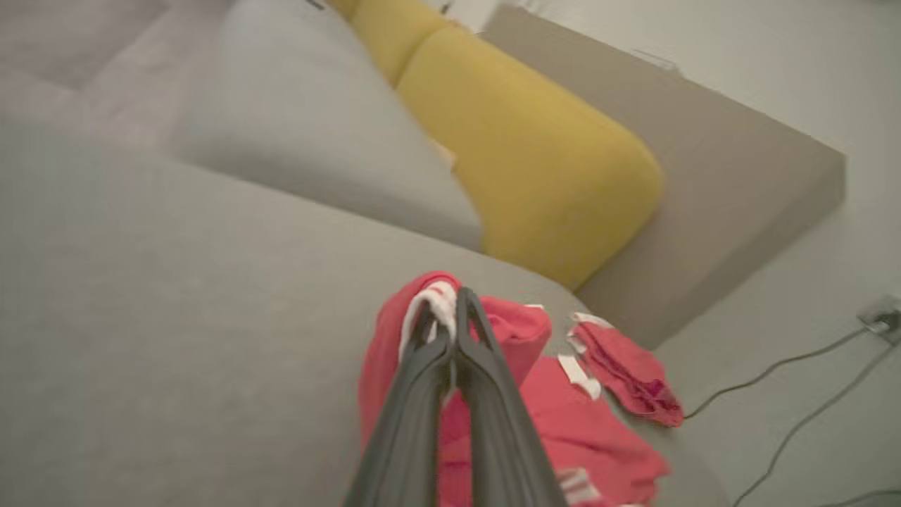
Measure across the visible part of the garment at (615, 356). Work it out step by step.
Actual size ~ 20.8 cm
Endpoints: (574, 314), (680, 424)
Apparent size = sqrt((680 - 574)**2 + (424 - 314)**2) = 153 px
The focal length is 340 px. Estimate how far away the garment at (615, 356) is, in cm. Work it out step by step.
Distance from the camera = focal length * actual size / apparent size = 340 * 20.8 / 153 = 46.2 cm
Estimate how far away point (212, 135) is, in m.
0.471
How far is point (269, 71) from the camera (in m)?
0.635
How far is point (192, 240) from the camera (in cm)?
23.0
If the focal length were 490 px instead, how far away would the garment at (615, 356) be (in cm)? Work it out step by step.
Distance from the camera = focal length * actual size / apparent size = 490 * 20.8 / 153 = 66.6 cm
